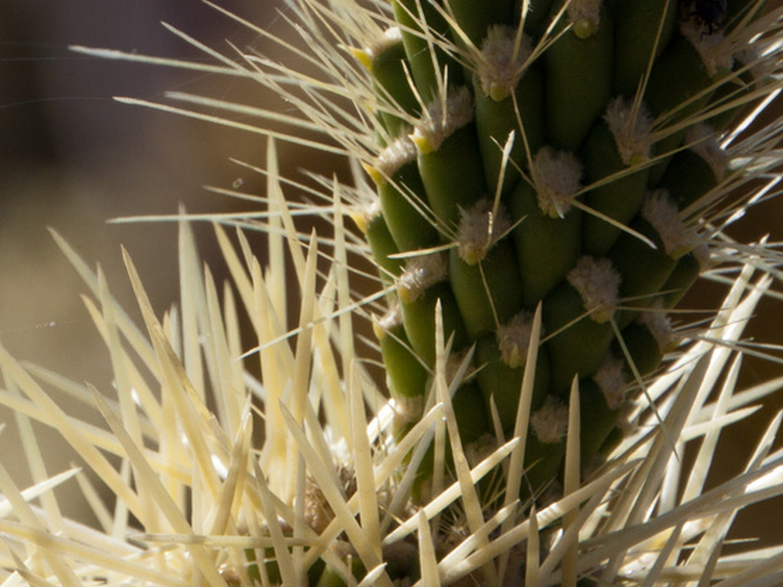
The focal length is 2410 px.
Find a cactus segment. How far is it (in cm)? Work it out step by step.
Pixel: (542, 187)
Edge pixels: (533, 475), (565, 0)
Apparent size = √((565 − 533)² + (475 − 0)²) = 476 px
Actual size ≈ 2.3 cm
Depth = focal length × actual size / apparent size = 2410 × 2.3 / 476 = 11.6 cm
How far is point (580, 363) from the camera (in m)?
0.119
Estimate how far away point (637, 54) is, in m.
0.115
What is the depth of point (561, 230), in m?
0.118
